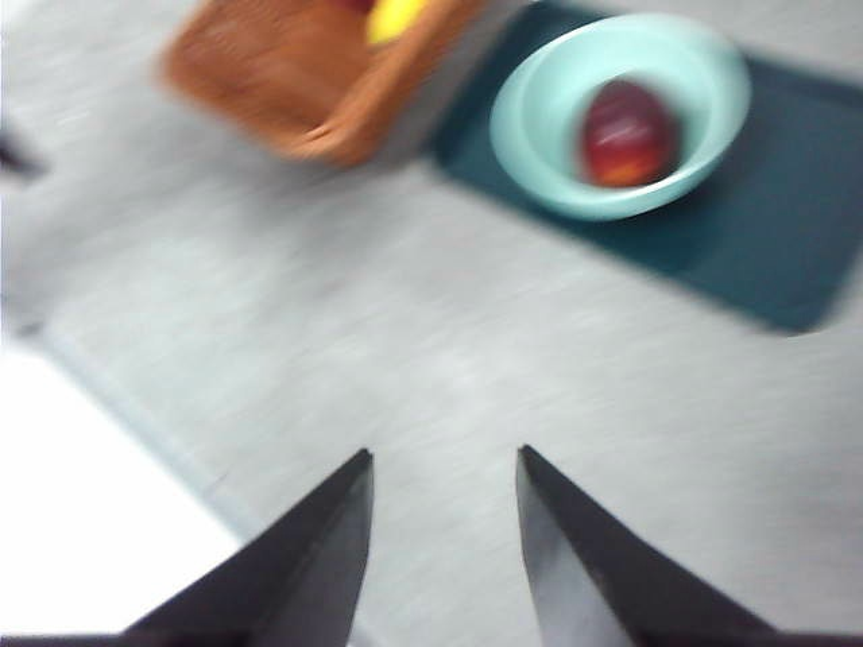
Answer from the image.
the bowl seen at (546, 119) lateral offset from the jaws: 63 mm to the right
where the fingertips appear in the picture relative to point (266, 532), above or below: above
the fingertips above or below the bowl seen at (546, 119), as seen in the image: below
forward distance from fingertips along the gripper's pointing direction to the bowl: 286 mm
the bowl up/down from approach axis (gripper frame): 53 mm up
